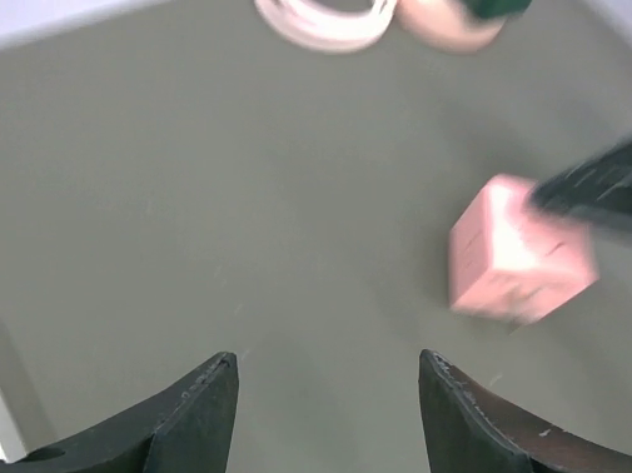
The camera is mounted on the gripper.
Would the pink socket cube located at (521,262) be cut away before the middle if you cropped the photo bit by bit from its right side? yes
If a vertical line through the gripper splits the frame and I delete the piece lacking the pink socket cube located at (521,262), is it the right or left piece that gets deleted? left
